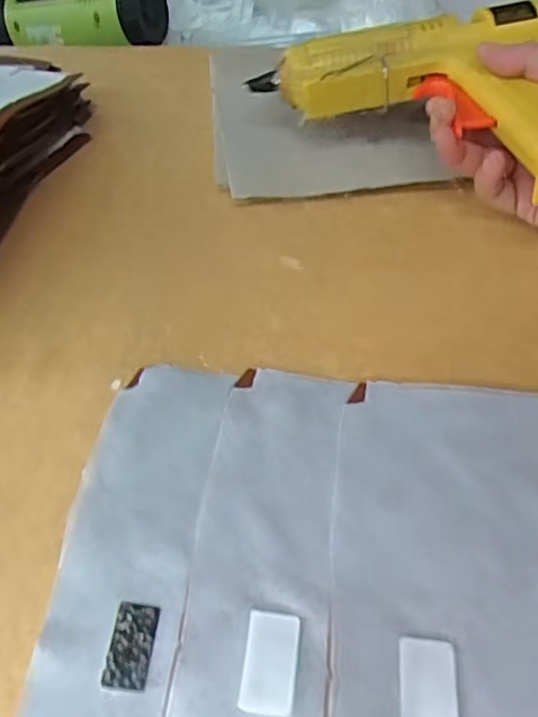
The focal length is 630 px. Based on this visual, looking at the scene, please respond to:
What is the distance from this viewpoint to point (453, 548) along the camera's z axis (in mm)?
258

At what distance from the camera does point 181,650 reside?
0.24 m

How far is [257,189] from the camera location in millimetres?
390

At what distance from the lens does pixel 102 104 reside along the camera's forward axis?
18.40 inches

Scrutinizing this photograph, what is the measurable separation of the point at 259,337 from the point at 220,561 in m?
0.12

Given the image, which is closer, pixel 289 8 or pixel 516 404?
pixel 516 404

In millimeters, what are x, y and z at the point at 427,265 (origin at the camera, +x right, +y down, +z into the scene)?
(90, -53, 357)

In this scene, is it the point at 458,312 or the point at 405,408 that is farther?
the point at 458,312

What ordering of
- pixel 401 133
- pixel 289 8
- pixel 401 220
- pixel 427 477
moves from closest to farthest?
pixel 427 477 < pixel 401 220 < pixel 401 133 < pixel 289 8

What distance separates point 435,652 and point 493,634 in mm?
23

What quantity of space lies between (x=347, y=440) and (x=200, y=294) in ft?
0.40

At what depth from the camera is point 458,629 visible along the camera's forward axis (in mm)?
241

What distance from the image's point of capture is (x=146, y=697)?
0.774 feet

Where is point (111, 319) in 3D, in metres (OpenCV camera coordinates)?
(-0.087, -0.022, 0.347)

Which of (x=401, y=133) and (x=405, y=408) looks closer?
(x=405, y=408)

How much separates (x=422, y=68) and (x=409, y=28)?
1.08 inches

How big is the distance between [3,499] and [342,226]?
237 millimetres

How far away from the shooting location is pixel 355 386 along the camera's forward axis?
0.31 metres

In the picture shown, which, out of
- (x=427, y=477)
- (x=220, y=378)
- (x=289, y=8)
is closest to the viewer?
(x=427, y=477)

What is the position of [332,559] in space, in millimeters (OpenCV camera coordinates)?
(25, 80, 260)

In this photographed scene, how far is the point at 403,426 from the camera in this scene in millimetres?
292

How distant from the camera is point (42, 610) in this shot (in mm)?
253

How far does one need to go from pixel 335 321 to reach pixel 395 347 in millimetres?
34
